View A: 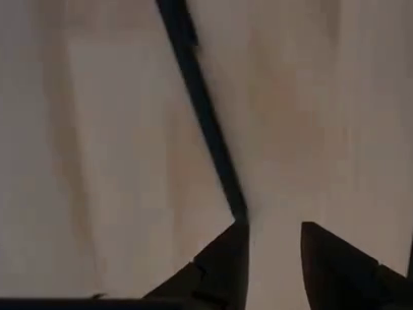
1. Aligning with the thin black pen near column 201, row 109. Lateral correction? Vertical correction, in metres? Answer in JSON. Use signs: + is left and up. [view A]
{"left_m": 0.036, "up_m": 0.032}
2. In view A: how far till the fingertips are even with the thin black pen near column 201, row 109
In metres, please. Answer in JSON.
{"estimate_m": 0.082}
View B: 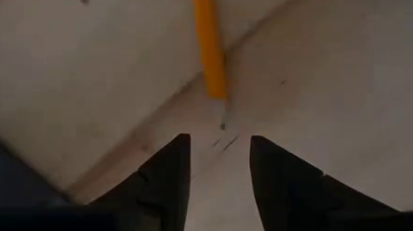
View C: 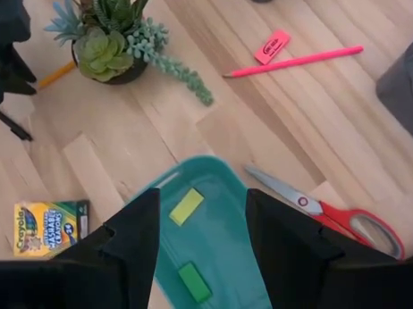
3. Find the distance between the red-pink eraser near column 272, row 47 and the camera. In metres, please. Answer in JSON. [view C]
{"estimate_m": 0.376}
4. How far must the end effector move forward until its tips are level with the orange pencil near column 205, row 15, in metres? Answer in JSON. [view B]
{"estimate_m": 0.017}
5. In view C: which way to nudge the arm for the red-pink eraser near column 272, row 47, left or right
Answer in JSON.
{"estimate": "right"}
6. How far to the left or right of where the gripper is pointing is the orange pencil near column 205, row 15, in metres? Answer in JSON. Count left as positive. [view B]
{"left_m": 0.007}
